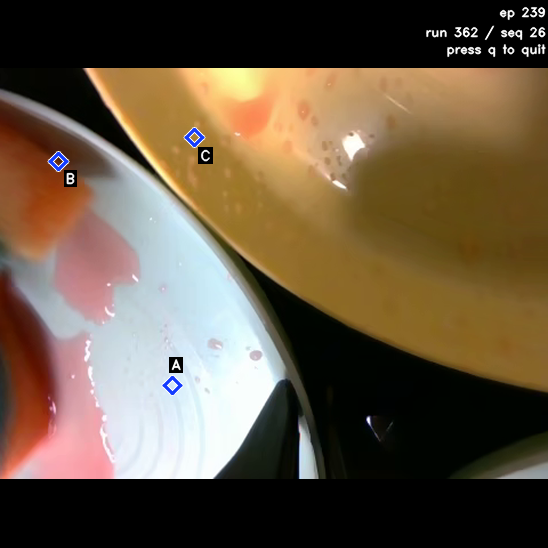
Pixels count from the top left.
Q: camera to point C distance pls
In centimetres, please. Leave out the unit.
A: 8.9
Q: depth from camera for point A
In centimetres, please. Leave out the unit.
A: 10.8
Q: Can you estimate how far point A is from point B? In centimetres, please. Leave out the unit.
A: 6.9
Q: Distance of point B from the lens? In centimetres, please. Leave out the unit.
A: 10.4
